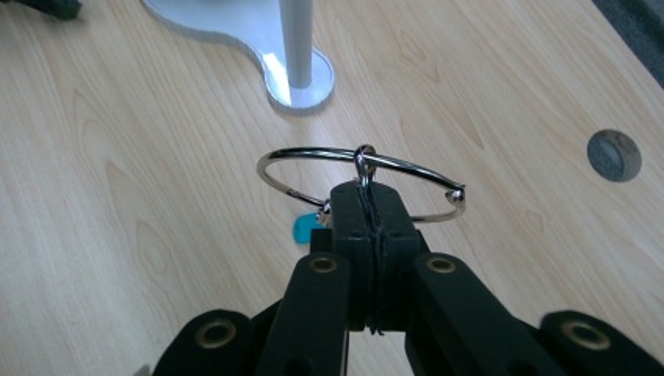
Input: Has point (91, 52) got more than 60cm of space between it and the camera?
Output: No
Input: What's the z-distance of point (492, 243) from the camera in cm? Number only.
Output: 27.6
Input: What's the range from the camera to point (526, 216) in cm? Number only.
Output: 28.3
Input: So how far is point (226, 215) from point (91, 52) in cm? Number only.
Output: 18.9
